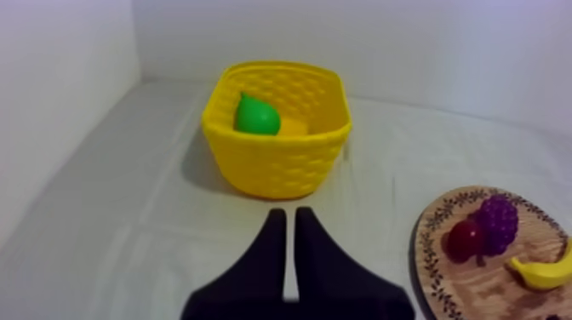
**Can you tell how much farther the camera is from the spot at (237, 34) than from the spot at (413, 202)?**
187 millimetres

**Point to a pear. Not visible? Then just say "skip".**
(256, 116)

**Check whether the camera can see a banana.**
Yes

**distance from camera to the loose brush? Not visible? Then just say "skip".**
skip

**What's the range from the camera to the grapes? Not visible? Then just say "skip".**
370 millimetres

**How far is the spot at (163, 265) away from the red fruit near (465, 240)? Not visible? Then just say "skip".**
378 millimetres

